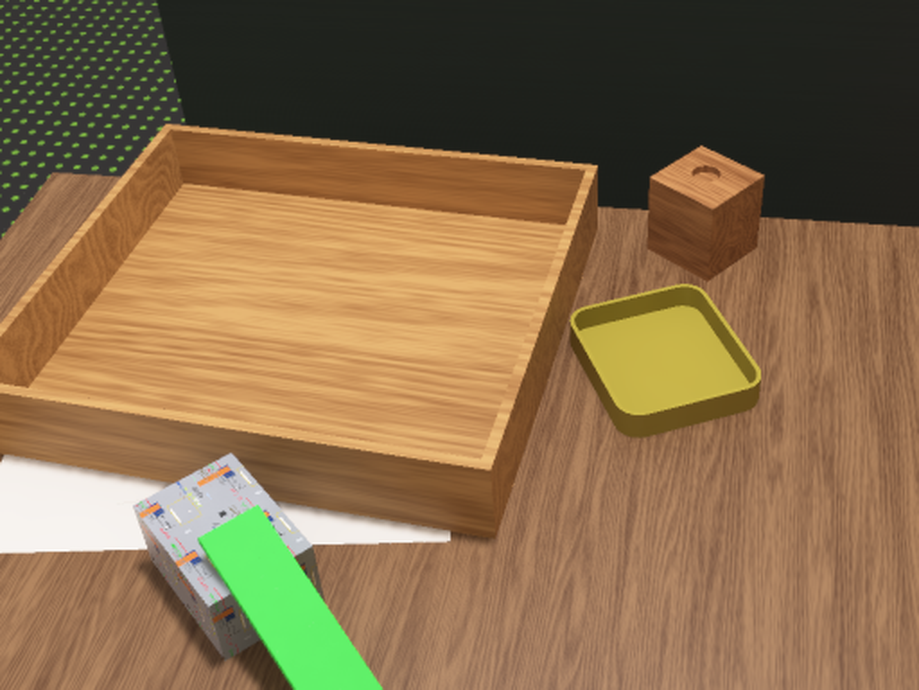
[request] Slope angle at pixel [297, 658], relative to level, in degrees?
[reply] 20°.
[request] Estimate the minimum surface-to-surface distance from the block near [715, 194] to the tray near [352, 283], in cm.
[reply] 5 cm.
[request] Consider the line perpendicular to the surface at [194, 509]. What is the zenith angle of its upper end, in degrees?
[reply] 0°.
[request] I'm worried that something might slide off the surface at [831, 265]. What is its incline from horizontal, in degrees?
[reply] 0°.
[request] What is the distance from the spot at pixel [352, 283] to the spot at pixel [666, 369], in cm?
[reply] 27 cm.
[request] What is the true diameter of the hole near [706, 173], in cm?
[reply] 2 cm.
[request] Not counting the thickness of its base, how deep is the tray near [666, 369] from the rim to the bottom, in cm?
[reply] 2 cm.
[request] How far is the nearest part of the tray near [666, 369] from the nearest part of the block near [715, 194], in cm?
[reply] 4 cm.
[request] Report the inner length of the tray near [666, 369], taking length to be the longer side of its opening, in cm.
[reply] 12 cm.
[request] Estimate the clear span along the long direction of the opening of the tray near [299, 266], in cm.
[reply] 38 cm.
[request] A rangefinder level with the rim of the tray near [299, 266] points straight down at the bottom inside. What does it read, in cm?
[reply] 6 cm.
